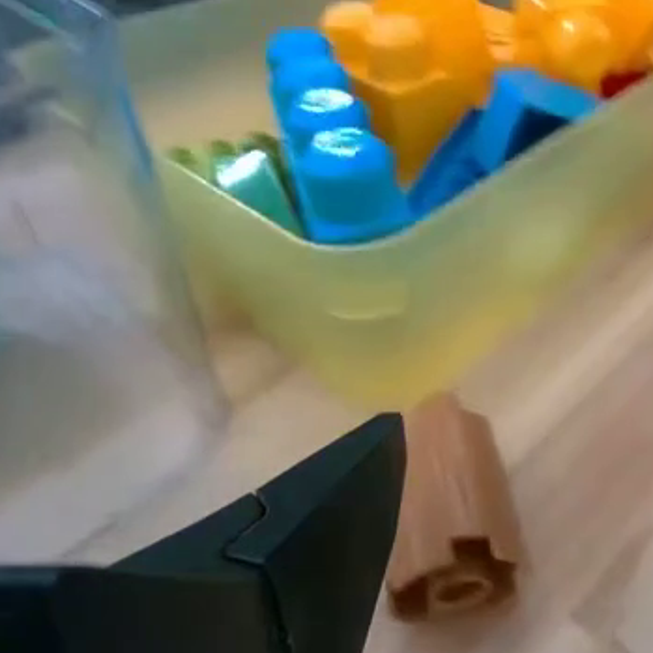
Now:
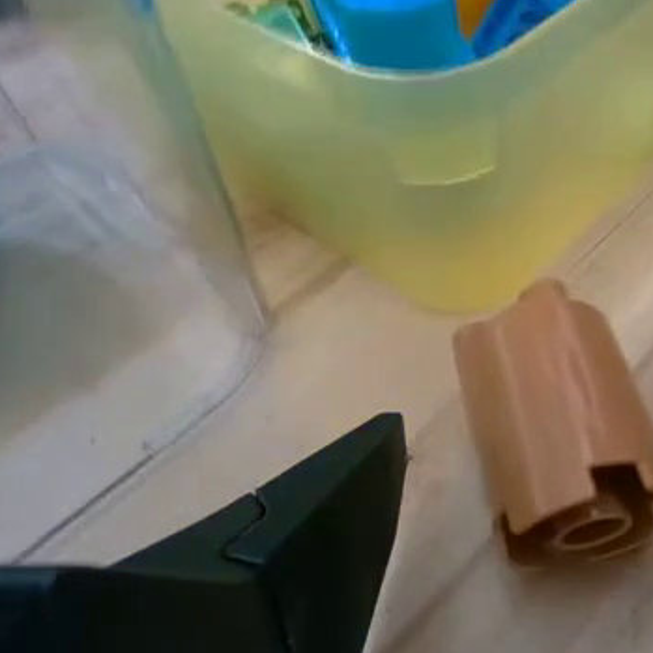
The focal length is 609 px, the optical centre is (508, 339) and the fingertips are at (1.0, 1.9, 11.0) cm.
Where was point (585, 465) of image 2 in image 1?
[449, 537]
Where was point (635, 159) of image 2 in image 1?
[537, 290]
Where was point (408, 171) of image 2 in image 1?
[341, 308]
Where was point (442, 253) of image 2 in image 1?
[367, 366]
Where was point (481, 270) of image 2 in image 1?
[399, 380]
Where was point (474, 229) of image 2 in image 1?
[392, 350]
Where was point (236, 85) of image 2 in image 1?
[214, 230]
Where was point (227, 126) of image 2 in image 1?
[204, 254]
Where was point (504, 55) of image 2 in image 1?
[423, 229]
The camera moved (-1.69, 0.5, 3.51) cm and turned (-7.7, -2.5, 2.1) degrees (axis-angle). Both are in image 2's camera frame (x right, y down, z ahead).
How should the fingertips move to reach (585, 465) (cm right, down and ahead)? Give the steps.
In image 1: (449, 537)
Lens distortion: small
With the camera's turn undone = (449, 537) rotated by (7.7, 2.5, -2.1) degrees = (483, 451)
Shift in x = 483 - 585 = -102 px
Pixels from centre = 483 - 508 = -25 px
Depth = (focal length · move right - pixels from centre · move ahead) / shift = (609 · (-1.69) - (-25) · 3.51) / (-102) = (-1029.21 - (-87.75)) / (-102) = -941.46 / (-102) = 9.2 cm
Right of the camera = (x - centre x) · depth / focal length = (585 - 508) · 9.2 / 609 = 1.2 cm
Down from the camera = (y - centre y) · depth / focal length = (465 - 339) · 9.2 / 609 = 1.9 cm
Offset = (right, down, depth) - fingertips = (1.2, 1.9, 9.2) - (1.0, 1.9, 11.0) = (0.2, 0.0, -1.8) cm
Between the fingers? yes
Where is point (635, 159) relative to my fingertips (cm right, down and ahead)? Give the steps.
In image 1: (537, 290)
Lens distortion: small
With the camera's turn undone = (537, 290) rotated by (7.7, 2.5, -2.1) degrees = (561, 204)
Shift in x = 561 - 635 = -74 px
Pixels from centre = 561 - 508 = 53 px
Depth = (focal length · move right - pixels from centre · move ahead) / shift = (609 · (-1.69) - 53 · 3.51) / (-74) = (-1029.21 - 186.03) / (-74) = -1215.24 / (-74) = 16.4 cm
Right of the camera = (x - centre x) · depth / focal length = (635 - 508) · 16.4 / 609 = 3.4 cm
Down from the camera = (y - centre y) · depth / focal length = (159 - 339) · 16.4 / 609 = -4.8 cm
Offset = (right, down, depth) - fingertips = (3.4, -4.8, 16.4) - (1.0, 1.9, 11.0) = (2.4, -6.7, 5.4) cm
Between the fingers? no
